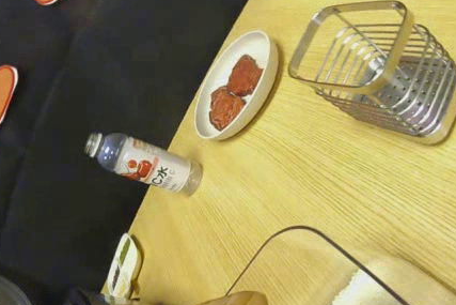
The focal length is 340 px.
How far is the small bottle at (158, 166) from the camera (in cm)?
52.8
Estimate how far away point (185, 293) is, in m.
0.47
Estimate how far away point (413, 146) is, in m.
0.23
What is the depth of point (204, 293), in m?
0.42
